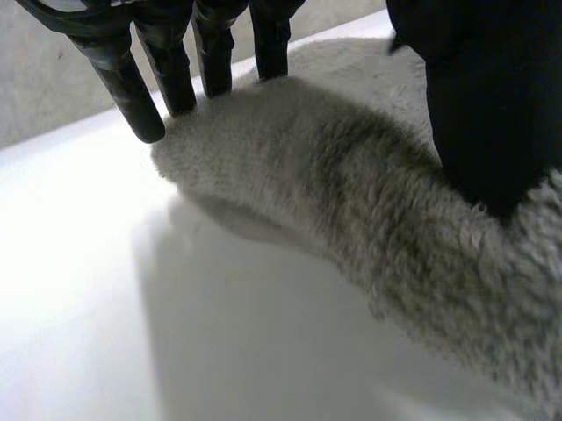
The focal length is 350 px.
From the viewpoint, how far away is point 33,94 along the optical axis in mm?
548

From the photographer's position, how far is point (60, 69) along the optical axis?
1.803 ft

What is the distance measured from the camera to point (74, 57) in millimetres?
551

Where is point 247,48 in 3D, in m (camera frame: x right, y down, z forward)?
(-0.067, -0.319, 0.664)

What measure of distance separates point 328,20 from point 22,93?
1.893ft

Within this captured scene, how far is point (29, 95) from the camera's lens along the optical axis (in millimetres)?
546

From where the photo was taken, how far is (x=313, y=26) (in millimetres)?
703

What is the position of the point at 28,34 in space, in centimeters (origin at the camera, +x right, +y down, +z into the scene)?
(-38.2, -27.0, 51.6)

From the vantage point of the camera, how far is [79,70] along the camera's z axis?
1.841 feet

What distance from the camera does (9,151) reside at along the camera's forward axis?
0.51 m

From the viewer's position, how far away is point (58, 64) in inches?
21.49

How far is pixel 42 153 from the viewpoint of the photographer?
483 millimetres

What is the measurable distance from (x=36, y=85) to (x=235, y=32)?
34.8 centimetres

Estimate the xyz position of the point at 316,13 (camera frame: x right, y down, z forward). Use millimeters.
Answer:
(71, -407, 696)
